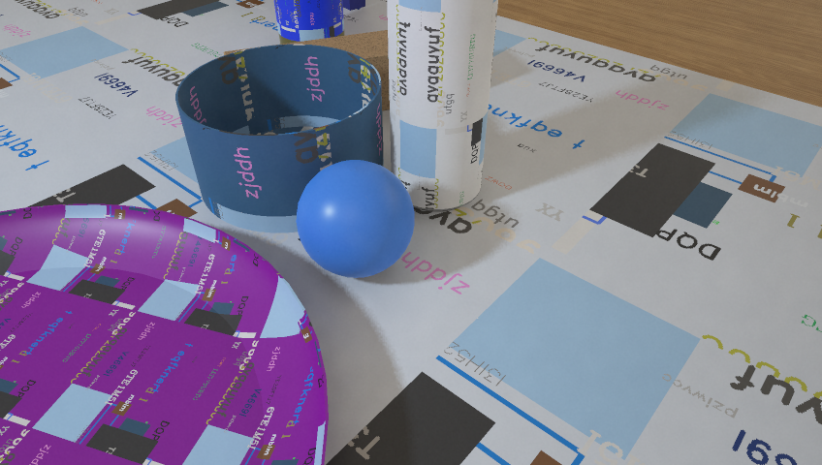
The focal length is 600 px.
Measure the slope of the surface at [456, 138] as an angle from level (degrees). 90°.
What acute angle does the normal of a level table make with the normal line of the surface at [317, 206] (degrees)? 50°.
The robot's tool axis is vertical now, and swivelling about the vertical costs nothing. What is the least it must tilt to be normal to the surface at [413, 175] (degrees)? 90°.
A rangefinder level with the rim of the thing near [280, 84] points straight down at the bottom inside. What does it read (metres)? 0.057 m.
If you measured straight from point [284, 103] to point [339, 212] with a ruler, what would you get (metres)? 0.163 m.
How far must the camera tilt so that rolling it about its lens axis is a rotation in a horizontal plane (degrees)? 50°.
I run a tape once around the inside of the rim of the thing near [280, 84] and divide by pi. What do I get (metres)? 0.109 m.
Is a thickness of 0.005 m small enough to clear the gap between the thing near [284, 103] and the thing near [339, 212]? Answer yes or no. Yes.
